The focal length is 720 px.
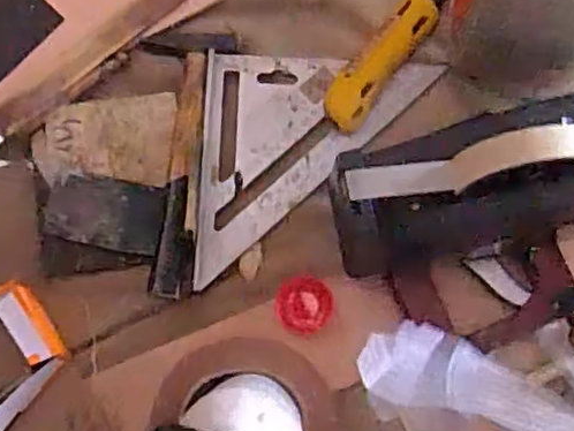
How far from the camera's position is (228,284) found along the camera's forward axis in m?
0.530

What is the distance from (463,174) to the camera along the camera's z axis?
421 millimetres

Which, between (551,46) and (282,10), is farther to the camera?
(282,10)

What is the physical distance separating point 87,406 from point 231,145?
211 millimetres

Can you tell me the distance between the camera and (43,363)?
49.6 cm

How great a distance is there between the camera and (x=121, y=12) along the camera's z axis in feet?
1.851

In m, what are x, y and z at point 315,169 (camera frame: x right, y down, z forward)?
(0.021, -0.034, 0.543)

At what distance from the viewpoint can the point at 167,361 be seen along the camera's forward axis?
515 mm

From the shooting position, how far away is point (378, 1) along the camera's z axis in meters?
0.563

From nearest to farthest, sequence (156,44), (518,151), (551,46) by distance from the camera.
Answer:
(518,151)
(551,46)
(156,44)

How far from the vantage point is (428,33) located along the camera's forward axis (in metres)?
0.559

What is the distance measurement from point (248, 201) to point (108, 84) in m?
0.142

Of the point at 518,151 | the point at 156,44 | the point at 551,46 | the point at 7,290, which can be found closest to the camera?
the point at 518,151

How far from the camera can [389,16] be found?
55.9cm

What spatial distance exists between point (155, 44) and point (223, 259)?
0.177 meters

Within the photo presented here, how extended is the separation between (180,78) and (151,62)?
27 millimetres

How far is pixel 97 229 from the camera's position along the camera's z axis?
51.7 centimetres

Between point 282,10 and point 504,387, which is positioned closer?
point 504,387

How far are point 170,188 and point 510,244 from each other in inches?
9.62

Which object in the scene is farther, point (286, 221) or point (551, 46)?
point (286, 221)

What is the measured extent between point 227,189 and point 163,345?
0.121 metres

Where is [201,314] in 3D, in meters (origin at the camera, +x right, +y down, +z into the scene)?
(-0.062, 0.071, 0.527)

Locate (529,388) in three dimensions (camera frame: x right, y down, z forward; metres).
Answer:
(0.163, 0.117, 0.485)
